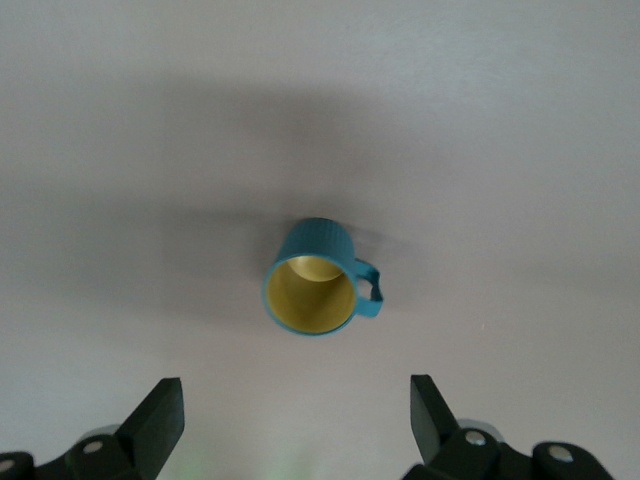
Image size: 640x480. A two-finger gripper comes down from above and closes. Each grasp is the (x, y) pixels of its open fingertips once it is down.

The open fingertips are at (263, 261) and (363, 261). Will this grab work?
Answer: Yes

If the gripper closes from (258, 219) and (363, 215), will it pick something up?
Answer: No

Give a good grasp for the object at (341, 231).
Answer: [[264, 270], [363, 276]]

